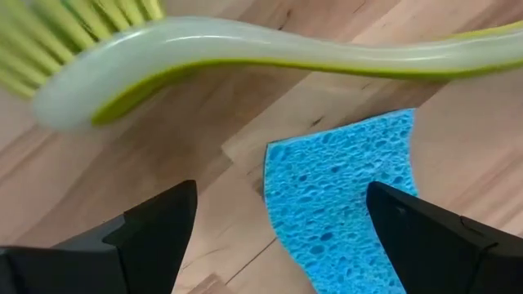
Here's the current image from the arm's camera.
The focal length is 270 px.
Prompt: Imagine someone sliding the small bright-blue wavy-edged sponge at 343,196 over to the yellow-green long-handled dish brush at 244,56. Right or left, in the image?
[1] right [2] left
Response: 2

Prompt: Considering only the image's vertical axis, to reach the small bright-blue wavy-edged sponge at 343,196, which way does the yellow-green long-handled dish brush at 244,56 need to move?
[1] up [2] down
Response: 2

